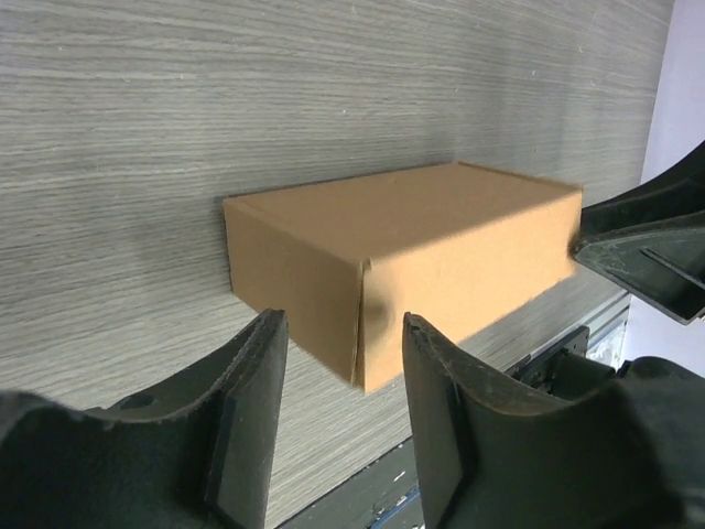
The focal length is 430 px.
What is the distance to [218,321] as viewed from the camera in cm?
21.5

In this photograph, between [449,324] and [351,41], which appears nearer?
[449,324]

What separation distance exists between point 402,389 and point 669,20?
62.2 cm

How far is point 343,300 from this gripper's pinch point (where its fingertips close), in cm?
0.7

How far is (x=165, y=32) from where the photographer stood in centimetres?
17.2

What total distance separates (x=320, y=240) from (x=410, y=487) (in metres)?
0.302

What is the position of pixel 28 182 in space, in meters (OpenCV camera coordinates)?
(-0.116, -0.030, 0.152)

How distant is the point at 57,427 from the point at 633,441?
1.94 inches

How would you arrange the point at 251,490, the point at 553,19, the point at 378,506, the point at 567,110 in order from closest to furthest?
the point at 251,490
the point at 378,506
the point at 553,19
the point at 567,110

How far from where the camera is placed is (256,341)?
111 mm

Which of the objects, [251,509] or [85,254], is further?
[85,254]

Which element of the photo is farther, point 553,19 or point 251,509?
point 553,19

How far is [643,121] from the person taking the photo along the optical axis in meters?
0.599

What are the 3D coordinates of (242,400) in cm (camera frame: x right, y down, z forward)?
(-2.3, 2.8, 8.9)

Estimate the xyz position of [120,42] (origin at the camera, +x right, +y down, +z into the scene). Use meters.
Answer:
(-0.088, -0.085, 0.162)

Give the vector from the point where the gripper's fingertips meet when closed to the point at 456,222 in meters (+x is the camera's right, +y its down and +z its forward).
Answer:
(0.047, -0.037, 0.035)

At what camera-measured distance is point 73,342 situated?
0.567ft

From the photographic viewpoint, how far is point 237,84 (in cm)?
19.6

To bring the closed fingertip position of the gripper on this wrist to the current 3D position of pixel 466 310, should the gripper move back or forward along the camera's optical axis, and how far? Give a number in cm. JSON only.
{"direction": "forward", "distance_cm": 4.1}

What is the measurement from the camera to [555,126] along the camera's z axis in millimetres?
418

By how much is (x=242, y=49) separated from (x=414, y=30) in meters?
0.122

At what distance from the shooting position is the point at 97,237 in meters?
0.171

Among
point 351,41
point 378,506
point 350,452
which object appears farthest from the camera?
point 378,506

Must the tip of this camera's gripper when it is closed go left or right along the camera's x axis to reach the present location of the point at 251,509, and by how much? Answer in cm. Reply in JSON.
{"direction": "left", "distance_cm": 2.0}

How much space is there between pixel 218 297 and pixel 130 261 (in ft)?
0.148

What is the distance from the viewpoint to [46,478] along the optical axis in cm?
3.7

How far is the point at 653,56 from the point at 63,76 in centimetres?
68.6
